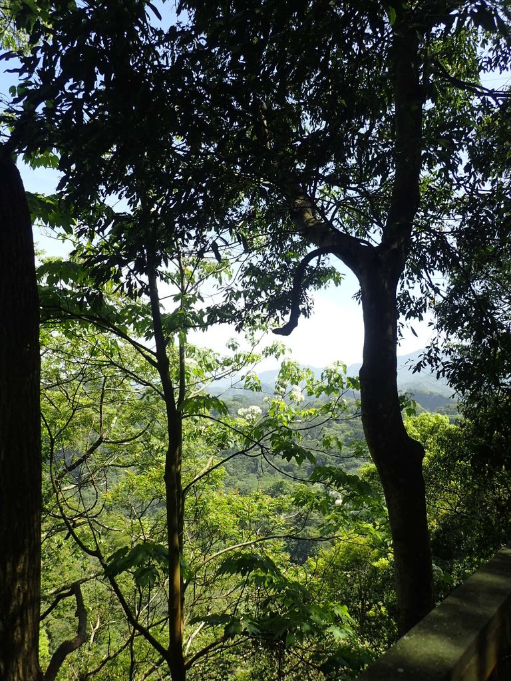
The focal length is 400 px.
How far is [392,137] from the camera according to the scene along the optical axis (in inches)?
137

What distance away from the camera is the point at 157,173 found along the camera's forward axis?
2.78 m

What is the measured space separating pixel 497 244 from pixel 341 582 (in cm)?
1133

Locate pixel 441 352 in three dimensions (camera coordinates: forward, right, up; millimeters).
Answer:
(4742, 2189, -145)

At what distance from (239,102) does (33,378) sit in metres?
2.17

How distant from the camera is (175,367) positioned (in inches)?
256

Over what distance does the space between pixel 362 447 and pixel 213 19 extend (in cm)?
380

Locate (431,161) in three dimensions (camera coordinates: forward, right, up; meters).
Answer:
(3.24, 1.41, 1.44)

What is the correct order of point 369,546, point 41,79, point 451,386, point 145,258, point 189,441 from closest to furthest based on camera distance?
1. point 41,79
2. point 145,258
3. point 369,546
4. point 451,386
5. point 189,441

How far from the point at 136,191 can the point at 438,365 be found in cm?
372

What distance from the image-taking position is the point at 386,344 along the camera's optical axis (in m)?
2.97

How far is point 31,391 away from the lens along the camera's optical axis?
2047mm

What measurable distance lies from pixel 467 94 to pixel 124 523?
27.3 feet

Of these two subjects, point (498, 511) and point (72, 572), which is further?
point (72, 572)

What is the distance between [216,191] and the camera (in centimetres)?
303

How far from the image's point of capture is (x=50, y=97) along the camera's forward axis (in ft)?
7.12

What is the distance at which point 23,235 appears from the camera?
2127mm

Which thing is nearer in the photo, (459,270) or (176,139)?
(176,139)

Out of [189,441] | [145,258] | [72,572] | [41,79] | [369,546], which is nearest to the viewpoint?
[41,79]

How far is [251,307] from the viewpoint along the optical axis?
195 inches

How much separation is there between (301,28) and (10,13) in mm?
2368

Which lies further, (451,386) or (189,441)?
(189,441)

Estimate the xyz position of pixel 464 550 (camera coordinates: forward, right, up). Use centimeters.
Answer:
(1068, 555, -556)
